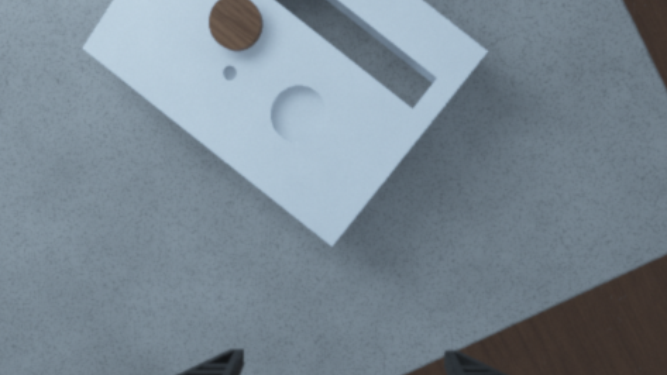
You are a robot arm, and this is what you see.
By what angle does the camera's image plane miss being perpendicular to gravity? 8°
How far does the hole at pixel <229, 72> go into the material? 0.4 cm
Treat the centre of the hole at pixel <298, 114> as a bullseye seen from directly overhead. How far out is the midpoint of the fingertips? 9.8 cm
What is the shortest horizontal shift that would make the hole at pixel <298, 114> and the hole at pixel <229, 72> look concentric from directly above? 5.0 cm
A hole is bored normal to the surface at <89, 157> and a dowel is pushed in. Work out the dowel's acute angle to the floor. 90°
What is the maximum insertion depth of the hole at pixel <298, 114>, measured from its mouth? 0.5 cm
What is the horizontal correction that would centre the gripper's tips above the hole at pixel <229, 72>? 14.3 cm
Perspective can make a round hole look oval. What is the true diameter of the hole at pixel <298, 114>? 3.6 cm
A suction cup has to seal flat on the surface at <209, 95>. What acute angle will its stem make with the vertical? 0°
